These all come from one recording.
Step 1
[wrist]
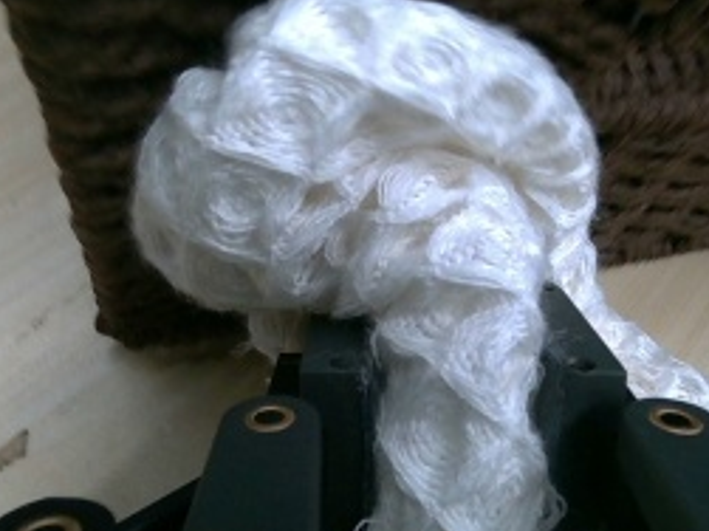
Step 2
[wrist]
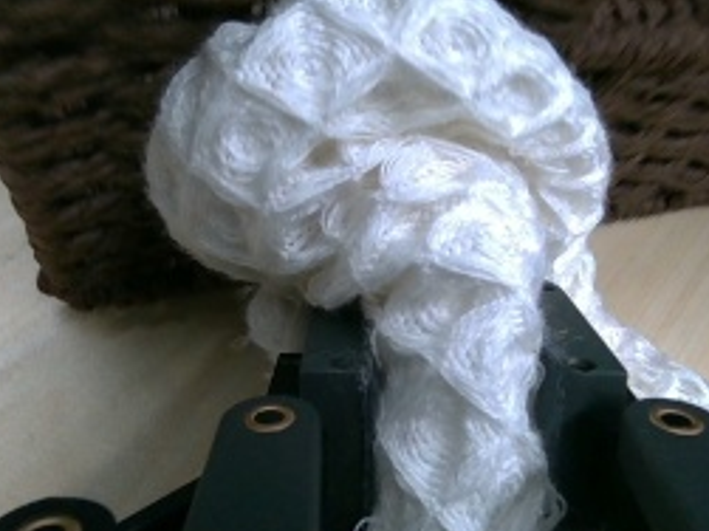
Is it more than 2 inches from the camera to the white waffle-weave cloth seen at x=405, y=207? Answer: Yes
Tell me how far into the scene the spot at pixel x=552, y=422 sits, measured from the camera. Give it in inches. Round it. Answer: 3
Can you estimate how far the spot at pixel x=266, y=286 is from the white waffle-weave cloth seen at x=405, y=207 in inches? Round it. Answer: 1
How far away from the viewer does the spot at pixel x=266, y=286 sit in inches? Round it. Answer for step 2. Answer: 4
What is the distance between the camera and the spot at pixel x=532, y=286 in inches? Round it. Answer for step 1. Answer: 3
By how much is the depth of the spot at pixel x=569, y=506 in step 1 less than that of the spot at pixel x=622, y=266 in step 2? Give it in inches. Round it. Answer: 4
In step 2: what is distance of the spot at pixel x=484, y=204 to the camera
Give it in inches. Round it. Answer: 3
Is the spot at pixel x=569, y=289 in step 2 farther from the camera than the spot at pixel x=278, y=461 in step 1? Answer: Yes
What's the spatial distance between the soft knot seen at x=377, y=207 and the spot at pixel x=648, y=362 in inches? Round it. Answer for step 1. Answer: 2
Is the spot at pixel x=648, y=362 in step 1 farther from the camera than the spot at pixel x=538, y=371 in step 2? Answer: Yes
